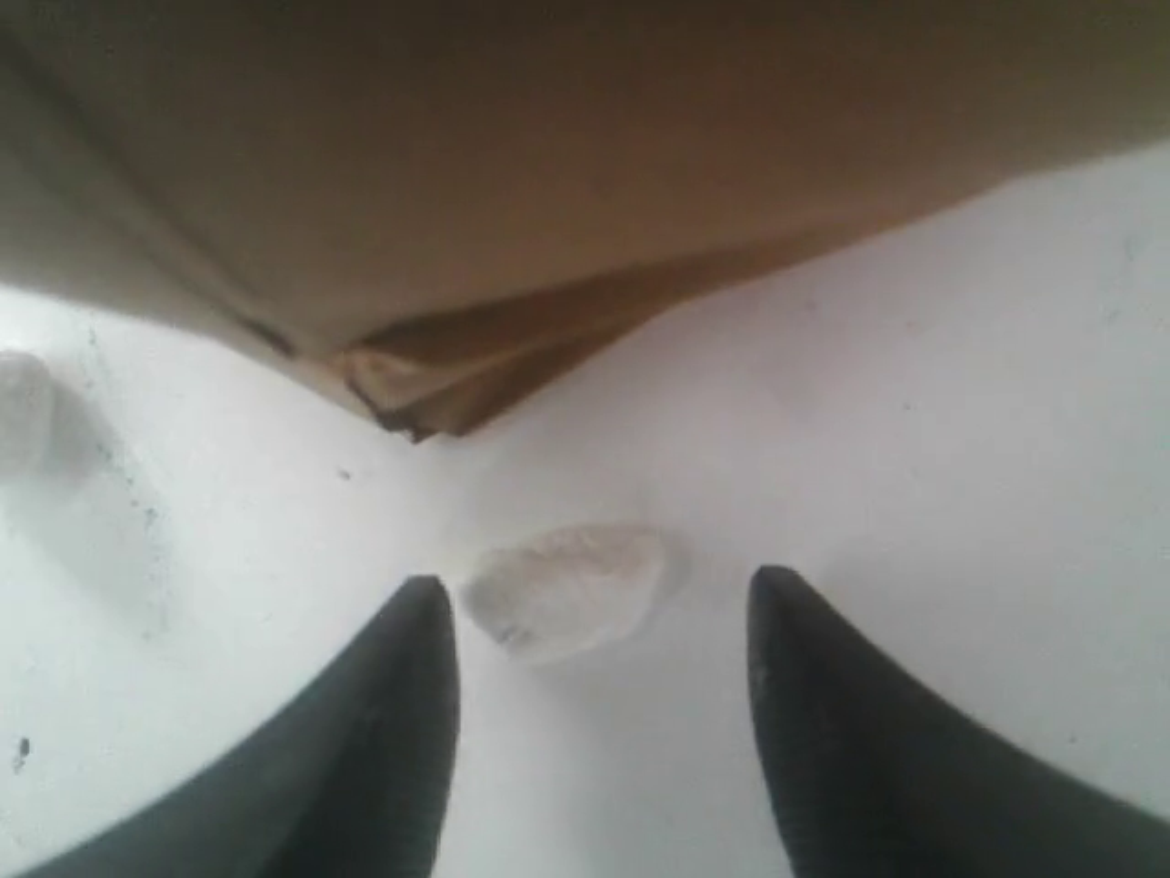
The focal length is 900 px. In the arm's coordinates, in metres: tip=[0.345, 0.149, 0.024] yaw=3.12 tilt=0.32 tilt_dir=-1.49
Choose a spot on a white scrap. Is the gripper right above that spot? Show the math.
White scrap: pixel (560, 591)
Where the gripper would land: (581, 605)
Error right in the picture ≈ -0.003 m
Error up in the picture ≈ 0.002 m
Picture right, in the arm's axes = (cos(yaw), sin(yaw)) = (cos(3.12), sin(3.12)) = (-1.000, 0.022)
Picture up, in the arm's axes = (-sin(yaw), cos(yaw)) = (-0.022, -1.000)
Move = error right * picture right + error up * picture up = -0.003 * (-1.000, 0.022) + 0.002 * (-0.022, -1.000) = (0.003, -0.002) m
Target = tip + move = (0.345, 0.149) + (0.003, -0.002) = (0.348, 0.147) m
Length of the move = sqrt(0.003^2 + (-0.002)^2) = 0.004 m
Lined up (within 0.02 m)? 0.004 < 0.02, so yes
